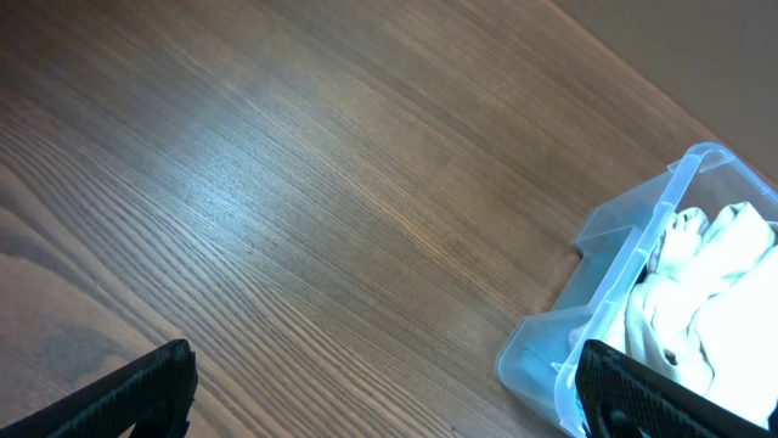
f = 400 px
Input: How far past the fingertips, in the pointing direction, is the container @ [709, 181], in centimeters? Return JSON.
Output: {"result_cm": 26.0}
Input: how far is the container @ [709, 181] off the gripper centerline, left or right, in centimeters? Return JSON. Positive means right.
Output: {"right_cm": 28.7}
